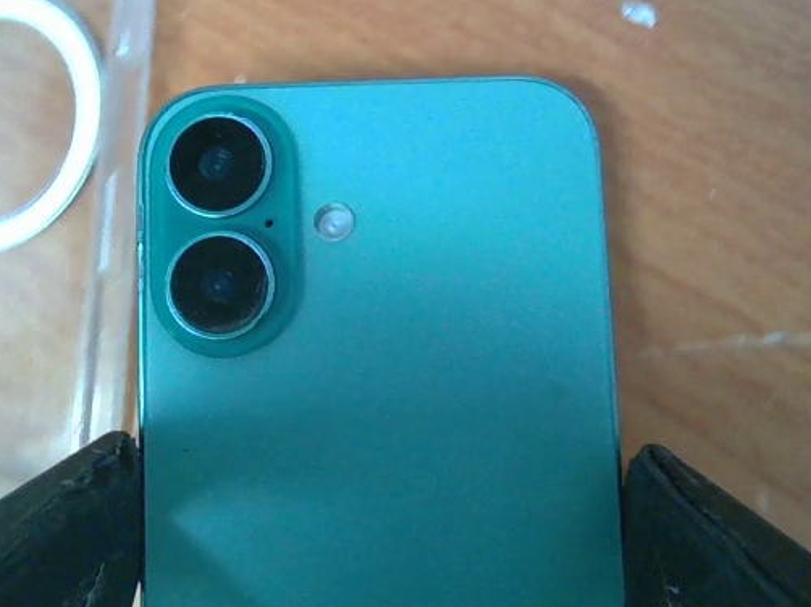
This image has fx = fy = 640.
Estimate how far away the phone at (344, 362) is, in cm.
9.1
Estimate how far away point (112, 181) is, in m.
0.125
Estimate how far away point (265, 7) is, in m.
0.123
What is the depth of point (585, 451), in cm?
8.8
